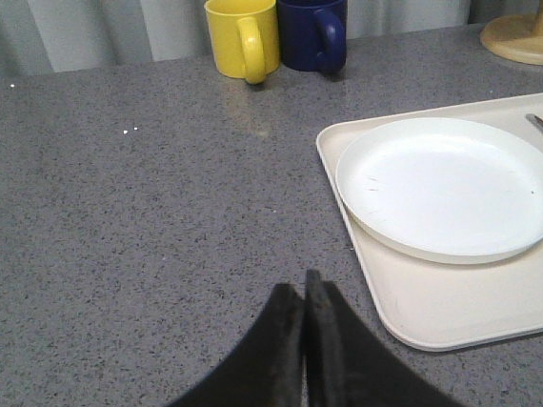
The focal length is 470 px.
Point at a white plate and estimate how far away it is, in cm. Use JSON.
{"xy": [451, 191], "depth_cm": 40.5}
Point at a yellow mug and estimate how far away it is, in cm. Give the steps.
Pixel: (243, 29)
Edge pixels: (211, 43), (277, 38)
Apparent size = √((277 − 211)² + (43 − 38)²) = 66 px
Actual size ≈ 8.2 cm
Distance from the camera = focal length × actual size ÷ apparent size = 470 × 8.2 ÷ 66 = 58.4 cm
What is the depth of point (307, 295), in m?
0.113
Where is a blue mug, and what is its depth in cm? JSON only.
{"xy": [311, 24], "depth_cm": 55.6}
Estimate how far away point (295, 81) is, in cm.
58.3
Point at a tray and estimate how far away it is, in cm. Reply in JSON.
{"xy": [438, 307], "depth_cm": 31.8}
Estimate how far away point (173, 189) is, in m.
0.430
